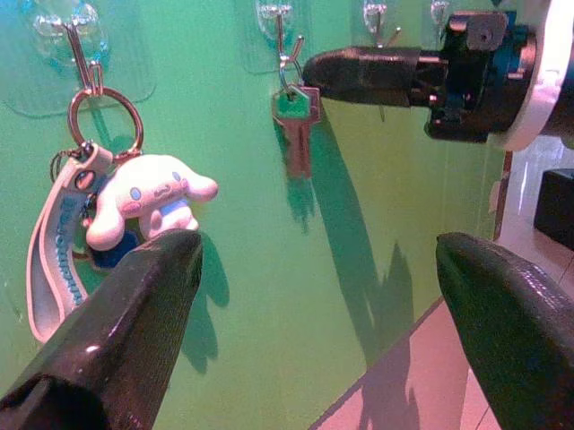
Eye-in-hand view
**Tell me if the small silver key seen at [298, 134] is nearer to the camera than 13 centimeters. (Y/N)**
N.

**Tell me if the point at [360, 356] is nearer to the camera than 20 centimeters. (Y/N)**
N.

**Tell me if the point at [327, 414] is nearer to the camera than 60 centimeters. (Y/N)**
Y.

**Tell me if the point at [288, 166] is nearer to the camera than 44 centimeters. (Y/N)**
Y.

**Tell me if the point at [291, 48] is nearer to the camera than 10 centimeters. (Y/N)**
N.

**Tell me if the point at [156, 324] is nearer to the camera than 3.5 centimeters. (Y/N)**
N.

